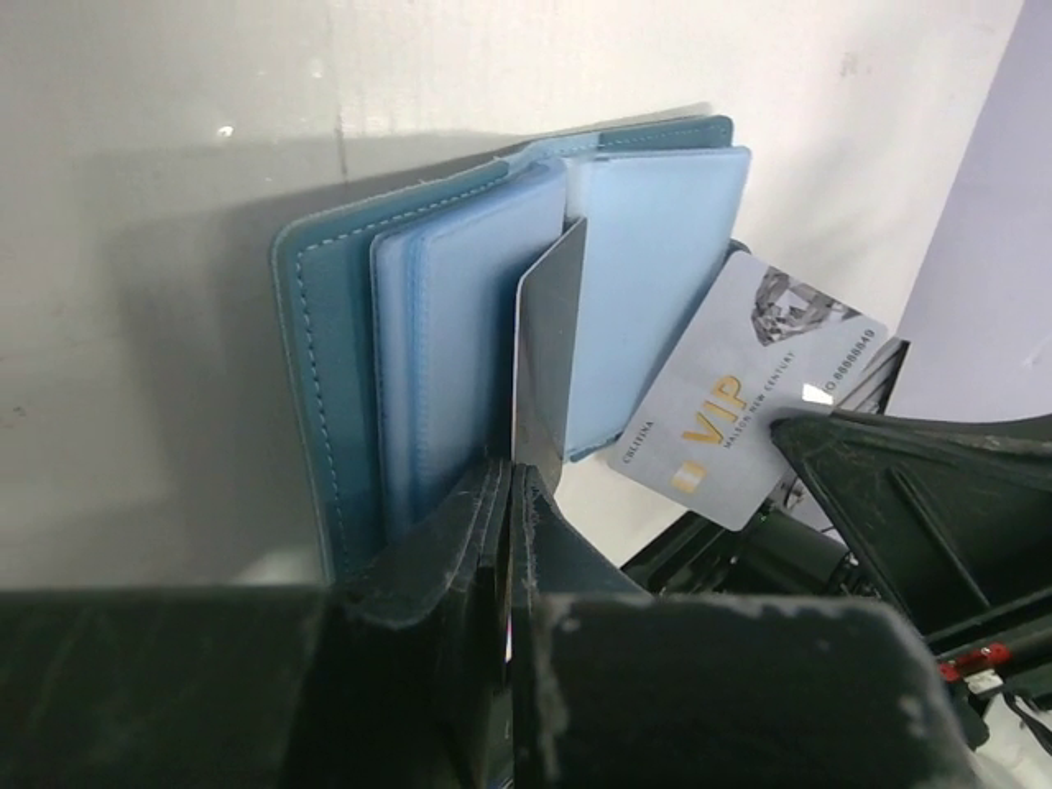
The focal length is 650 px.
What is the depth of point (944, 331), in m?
0.565
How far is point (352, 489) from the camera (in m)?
0.133
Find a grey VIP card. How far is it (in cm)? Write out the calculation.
Location: (748, 396)
Opposite edges: (672, 501), (812, 290)
Size in pixels = sqrt((812 - 672)^2 + (501 - 290)^2) = 253 px
True size ≈ 8.4 cm
Distance = focal length * true size / size in pixels = 650 * 8.4 / 253 = 21.6 cm
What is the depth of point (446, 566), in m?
0.085
